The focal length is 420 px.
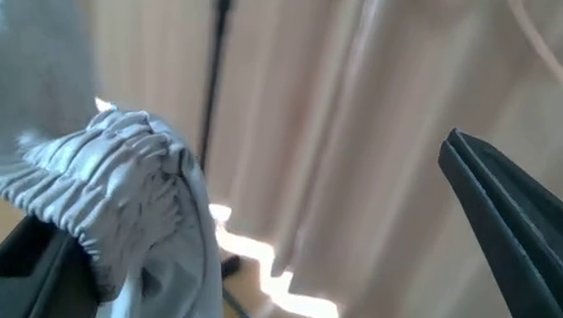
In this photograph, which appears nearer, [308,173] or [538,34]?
[538,34]

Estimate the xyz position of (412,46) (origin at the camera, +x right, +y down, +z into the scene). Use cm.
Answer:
(21.5, -18.4, 70.2)

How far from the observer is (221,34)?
93.3cm

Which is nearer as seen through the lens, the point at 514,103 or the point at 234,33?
the point at 514,103

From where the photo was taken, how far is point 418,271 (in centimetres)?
86.3

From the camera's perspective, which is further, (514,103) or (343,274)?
(343,274)

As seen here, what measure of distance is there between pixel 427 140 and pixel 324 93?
0.221m

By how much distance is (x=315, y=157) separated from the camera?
0.937 meters

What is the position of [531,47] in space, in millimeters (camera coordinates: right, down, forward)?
(346, -154, 600)

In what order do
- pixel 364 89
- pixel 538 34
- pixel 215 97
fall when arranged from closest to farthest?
pixel 538 34, pixel 364 89, pixel 215 97

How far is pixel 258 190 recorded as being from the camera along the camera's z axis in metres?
1.084

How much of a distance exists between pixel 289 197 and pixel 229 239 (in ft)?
1.015

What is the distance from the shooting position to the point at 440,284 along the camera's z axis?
847 millimetres

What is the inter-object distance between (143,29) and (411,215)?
83.8 cm

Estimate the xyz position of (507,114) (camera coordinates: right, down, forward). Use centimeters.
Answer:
(34.2, -6.8, 65.3)

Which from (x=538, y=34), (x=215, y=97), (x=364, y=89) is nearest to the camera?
(x=538, y=34)

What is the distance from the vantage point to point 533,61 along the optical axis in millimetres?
605

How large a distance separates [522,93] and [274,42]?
1.508 feet

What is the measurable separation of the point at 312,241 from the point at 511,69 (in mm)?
583

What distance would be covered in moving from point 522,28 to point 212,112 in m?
0.686

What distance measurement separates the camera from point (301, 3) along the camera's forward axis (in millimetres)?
793

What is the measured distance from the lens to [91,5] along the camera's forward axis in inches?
49.41

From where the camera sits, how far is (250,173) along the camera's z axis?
107.8 centimetres
